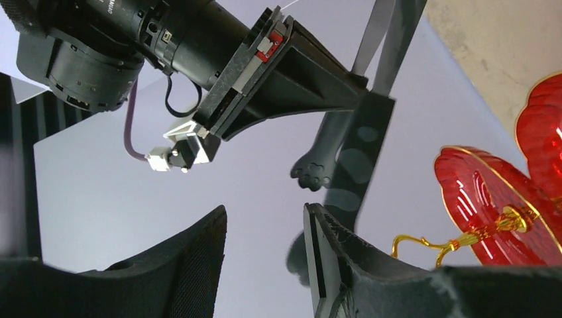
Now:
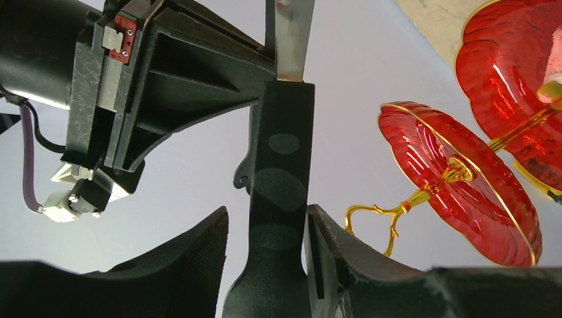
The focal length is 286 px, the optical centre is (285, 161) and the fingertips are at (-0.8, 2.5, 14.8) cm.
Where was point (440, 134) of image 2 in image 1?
[501, 178]
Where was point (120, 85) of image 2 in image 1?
[254, 76]
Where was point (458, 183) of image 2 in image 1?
[507, 234]
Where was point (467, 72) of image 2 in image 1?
[528, 133]
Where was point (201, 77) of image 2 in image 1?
[302, 82]
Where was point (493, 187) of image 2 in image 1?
[554, 236]
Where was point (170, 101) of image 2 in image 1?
[272, 95]
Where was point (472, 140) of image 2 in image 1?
[533, 187]
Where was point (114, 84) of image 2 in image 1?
[250, 74]
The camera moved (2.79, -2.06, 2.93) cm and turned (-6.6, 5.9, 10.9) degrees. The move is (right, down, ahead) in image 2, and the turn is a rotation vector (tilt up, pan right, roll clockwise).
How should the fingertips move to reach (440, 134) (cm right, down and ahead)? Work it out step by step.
Same point in image 1: (501, 178)
Lens distortion: small
Corrected for the turn = (501, 178) rotated by (6.6, -5.9, -10.9) degrees = (456, 109)
Disparity in y = 109 − 134 = -25 px
Pixels from centre = 109 − 161 = -52 px
Depth = (focal length × move down − pixels from centre × move ahead) / disparity = (286 × (-2.06) − (-52) × 2.93) / (-25) = (-589.16 − (-152.36)) / (-25) = -436.8 / (-25) = 17.5 cm
Right of the camera = (x − centre x) × depth / focal length = (440 − 285) × 17.5 / 286 = 9.5 cm
Down from the camera = (y − centre y) × depth / focal length = (134 − 161) × 17.5 / 286 = -1.7 cm
From the fingertips = (right, down, depth) − fingertips = (9.5, -1.7, 17.5) − (-0.8, 2.5, 14.8) = (10.3, -4.2, 2.7) cm
Between the fingers? no
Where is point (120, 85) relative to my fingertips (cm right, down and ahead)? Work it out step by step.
Same point in image 1: (254, 76)
Lens distortion: small
Corrected for the turn = (254, 76) rotated by (6.6, -5.9, -10.9) degrees = (202, 48)
Disparity in x = 202 − 120 = 82 px
Pixels from centre = 202 − 285 = -83 px
Depth = (focal length × move right − pixels from centre × move ahead) / disparity = (286 × 2.79 − (-83) × 2.93) / 82 = (797.94 − (-243.19)) / 82 = 1041.13 / 82 = 12.7 cm
Right of the camera = (x − centre x) × depth / focal length = (120 − 285) × 12.7 / 286 = -7.3 cm
Down from the camera = (y − centre y) × depth / focal length = (85 − 161) × 12.7 / 286 = -3.4 cm
From the fingertips = (right, down, depth) − fingertips = (-7.3, -3.4, 12.7) − (-0.8, 2.5, 14.8) = (-6.5, -5.9, -2.1) cm
Between the fingers? no
